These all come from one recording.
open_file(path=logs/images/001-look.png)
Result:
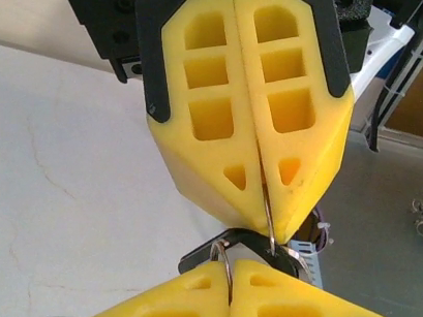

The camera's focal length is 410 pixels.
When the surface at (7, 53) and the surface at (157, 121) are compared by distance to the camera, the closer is the surface at (157, 121).
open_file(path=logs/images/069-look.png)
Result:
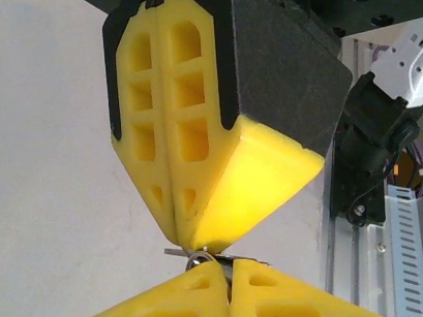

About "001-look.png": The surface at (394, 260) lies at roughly 622 millimeters from the camera.
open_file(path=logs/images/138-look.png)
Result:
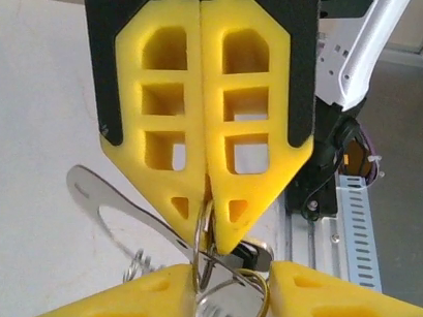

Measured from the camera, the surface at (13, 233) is 496 millimeters away.
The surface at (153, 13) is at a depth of 89 millimeters.
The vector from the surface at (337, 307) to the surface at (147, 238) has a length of 452 millimeters.
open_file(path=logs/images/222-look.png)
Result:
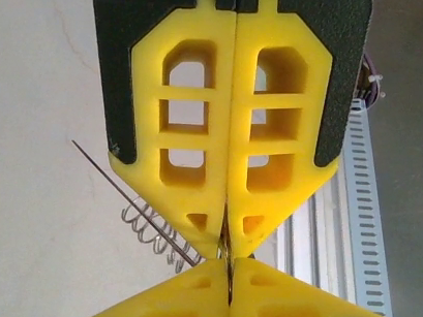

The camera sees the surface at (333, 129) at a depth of 87 millimeters.
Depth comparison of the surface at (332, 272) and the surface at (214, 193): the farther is the surface at (332, 272).
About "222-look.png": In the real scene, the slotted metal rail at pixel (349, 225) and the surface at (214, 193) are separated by 435 millimeters, point to point.
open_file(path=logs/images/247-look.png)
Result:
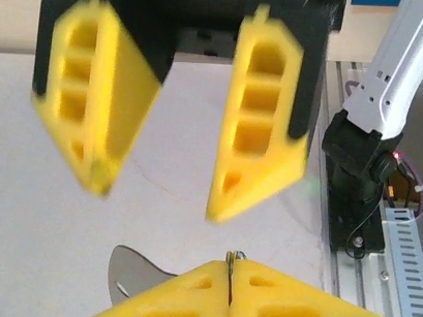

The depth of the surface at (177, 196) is 608 millimeters.
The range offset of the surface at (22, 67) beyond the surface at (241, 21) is 682 millimeters.
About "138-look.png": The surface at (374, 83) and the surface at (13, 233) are 614 millimeters apart.
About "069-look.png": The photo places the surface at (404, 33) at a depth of 422 millimeters.
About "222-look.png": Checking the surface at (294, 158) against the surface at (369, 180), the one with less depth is the surface at (294, 158).
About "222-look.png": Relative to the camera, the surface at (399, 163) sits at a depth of 526 millimeters.
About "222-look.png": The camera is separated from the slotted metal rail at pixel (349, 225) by 489 millimeters.
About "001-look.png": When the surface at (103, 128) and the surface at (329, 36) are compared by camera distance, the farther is the surface at (103, 128).
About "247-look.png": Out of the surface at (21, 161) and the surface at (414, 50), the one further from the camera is the surface at (21, 161).
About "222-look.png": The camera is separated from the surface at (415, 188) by 513 millimeters.
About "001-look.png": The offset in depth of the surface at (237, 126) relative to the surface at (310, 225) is -531 millimeters.
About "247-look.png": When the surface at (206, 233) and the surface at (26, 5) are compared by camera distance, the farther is the surface at (26, 5).
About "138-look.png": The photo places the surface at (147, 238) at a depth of 507 millimeters.
